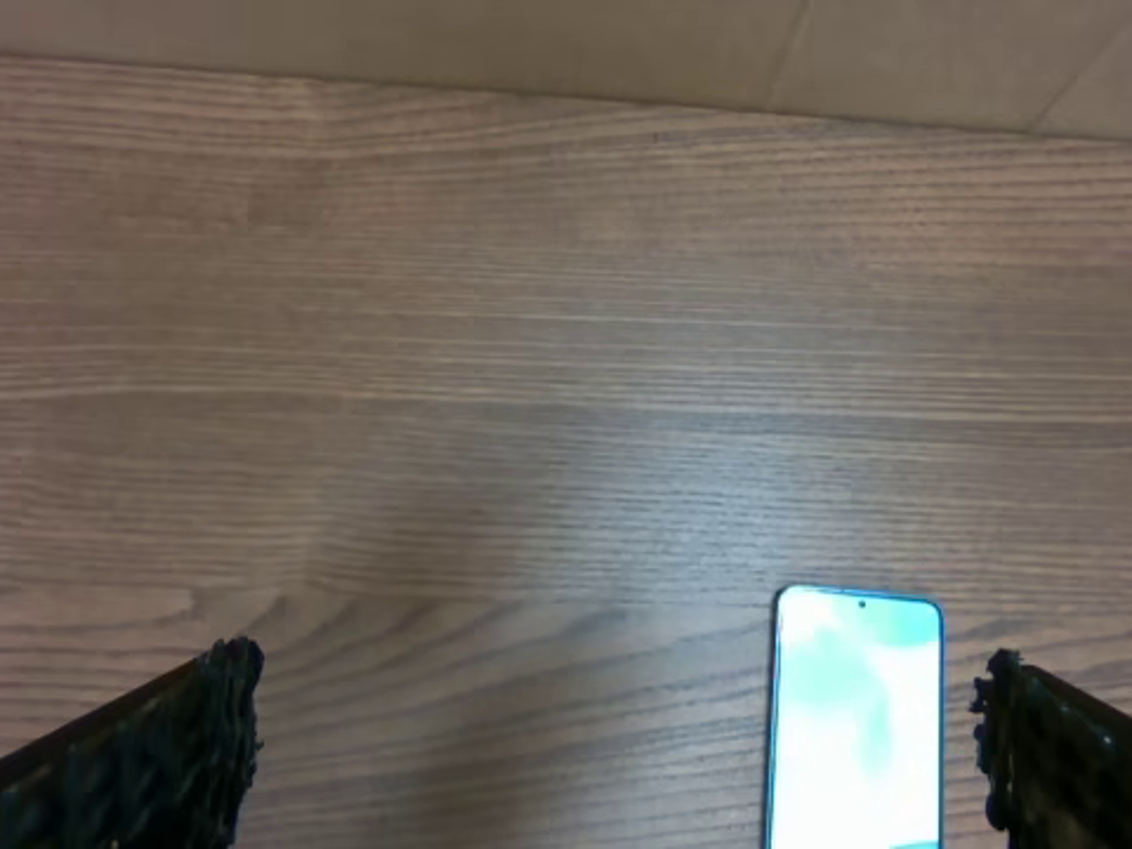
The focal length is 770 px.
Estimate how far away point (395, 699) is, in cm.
32.7
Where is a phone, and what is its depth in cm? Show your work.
Location: (857, 659)
Endpoints: (772, 716), (942, 716)
Apparent size = 942 − 772 = 170 px
True size ≈ 7.5 cm
Distance = focal length × true size / apparent size = 770 × 7.5 / 170 = 34.0 cm
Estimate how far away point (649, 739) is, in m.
0.331
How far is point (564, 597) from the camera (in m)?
0.341
